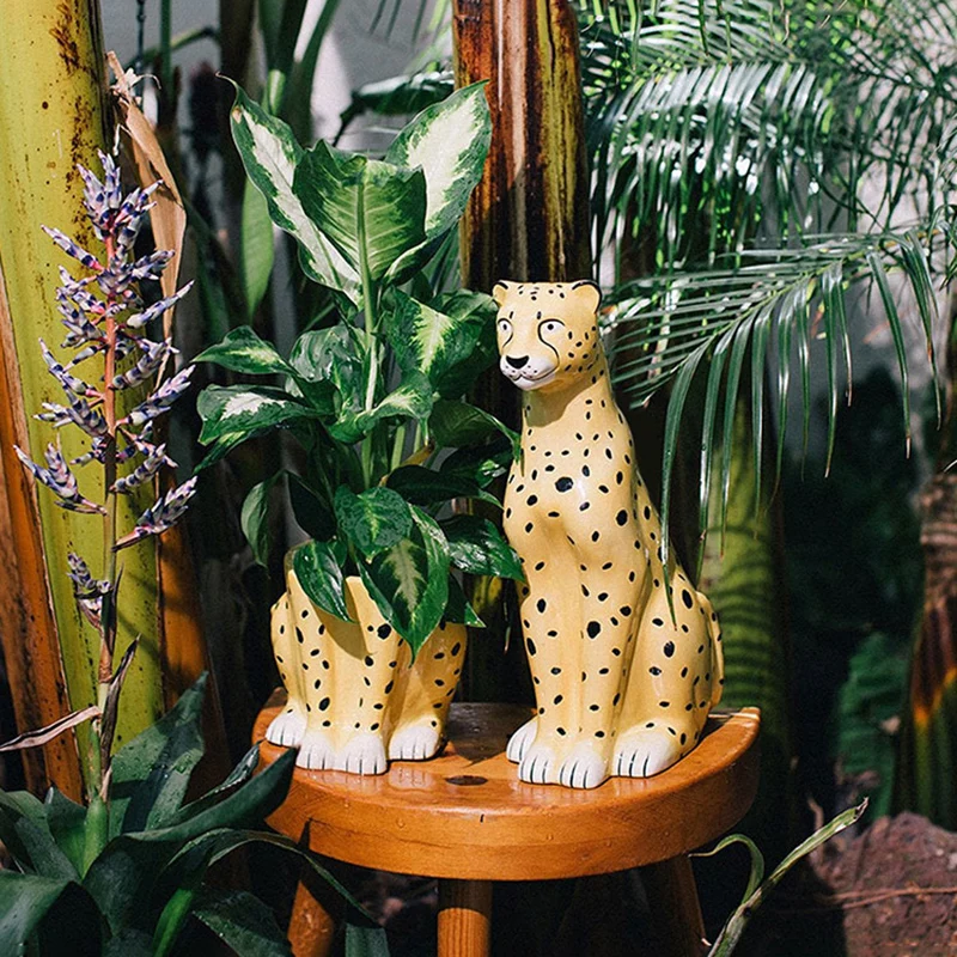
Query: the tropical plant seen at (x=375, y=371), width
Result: 0.19 m.
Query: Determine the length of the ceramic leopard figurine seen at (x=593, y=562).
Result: 0.32 m.
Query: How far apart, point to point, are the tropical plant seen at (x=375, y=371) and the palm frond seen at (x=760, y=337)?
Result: 0.27 m.
